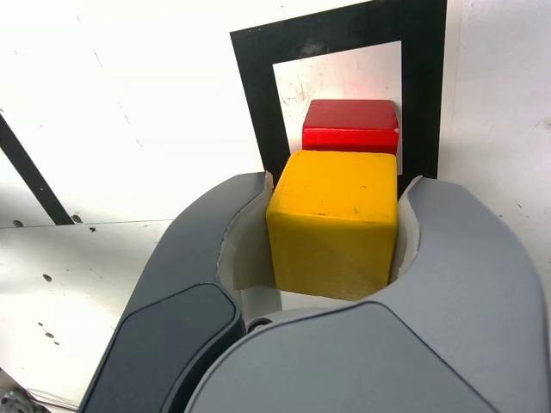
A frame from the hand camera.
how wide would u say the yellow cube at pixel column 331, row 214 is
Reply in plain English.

Just about 3.9 centimeters.

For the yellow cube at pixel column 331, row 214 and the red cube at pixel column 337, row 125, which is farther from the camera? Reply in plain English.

The red cube.

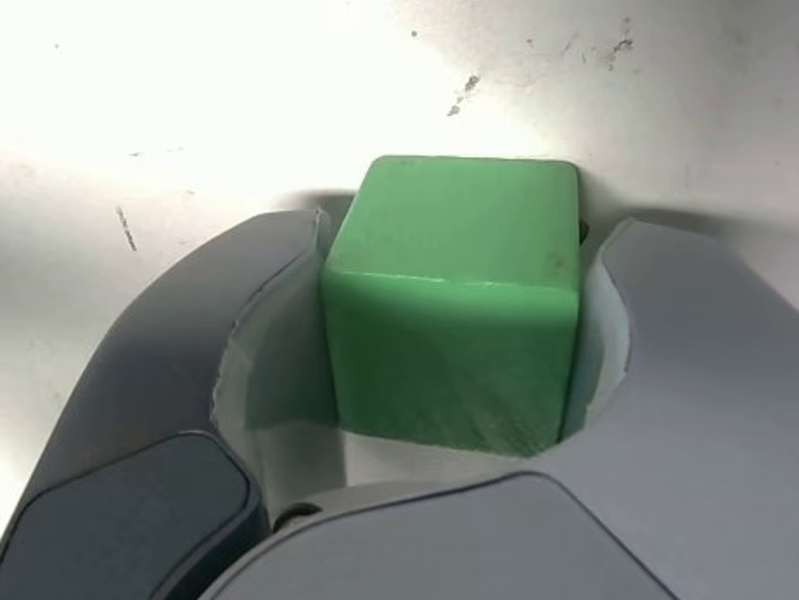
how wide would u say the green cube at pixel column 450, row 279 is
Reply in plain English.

Just about 3.9 centimeters.

